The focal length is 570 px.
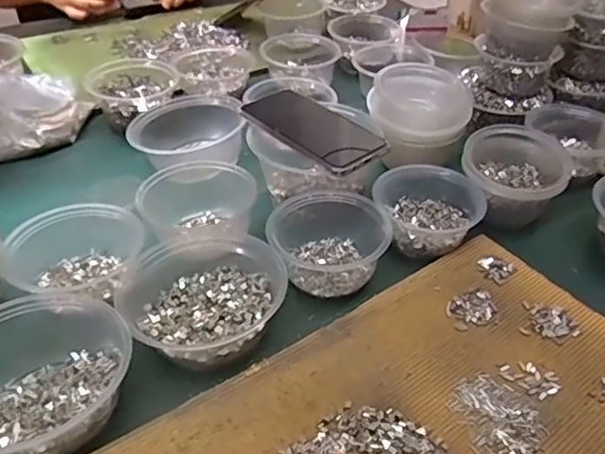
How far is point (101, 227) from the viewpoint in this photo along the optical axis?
0.567m

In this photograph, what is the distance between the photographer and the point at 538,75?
0.705m

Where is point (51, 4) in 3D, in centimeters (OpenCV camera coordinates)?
(-41.7, -37.2, 103.8)

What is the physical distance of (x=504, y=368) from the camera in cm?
46.1

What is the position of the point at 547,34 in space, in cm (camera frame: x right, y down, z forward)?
(29.7, -23.3, 67.2)

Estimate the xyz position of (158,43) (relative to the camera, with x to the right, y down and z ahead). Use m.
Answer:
(-0.221, -0.286, 0.943)

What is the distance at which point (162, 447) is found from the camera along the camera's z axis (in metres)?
0.424

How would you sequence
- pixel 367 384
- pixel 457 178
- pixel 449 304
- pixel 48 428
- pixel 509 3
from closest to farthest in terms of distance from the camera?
pixel 48 428 → pixel 367 384 → pixel 449 304 → pixel 457 178 → pixel 509 3

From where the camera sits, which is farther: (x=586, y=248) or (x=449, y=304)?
(x=586, y=248)

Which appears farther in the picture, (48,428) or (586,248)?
(586,248)

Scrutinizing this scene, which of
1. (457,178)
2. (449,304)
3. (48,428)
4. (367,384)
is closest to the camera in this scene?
(48,428)

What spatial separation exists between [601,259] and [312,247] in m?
0.318

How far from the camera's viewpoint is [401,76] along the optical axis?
0.718m

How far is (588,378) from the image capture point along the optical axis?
1.459 feet

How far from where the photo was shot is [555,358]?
0.462 m

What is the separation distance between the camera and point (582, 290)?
0.603 meters

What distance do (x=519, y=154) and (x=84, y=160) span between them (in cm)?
54.2

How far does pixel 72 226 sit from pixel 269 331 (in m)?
0.210

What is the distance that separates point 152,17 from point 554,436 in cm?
95.3

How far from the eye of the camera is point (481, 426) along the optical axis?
0.419 meters

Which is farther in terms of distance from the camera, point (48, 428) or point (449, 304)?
point (449, 304)

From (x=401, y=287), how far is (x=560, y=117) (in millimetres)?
356

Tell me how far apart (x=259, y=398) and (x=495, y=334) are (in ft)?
0.697
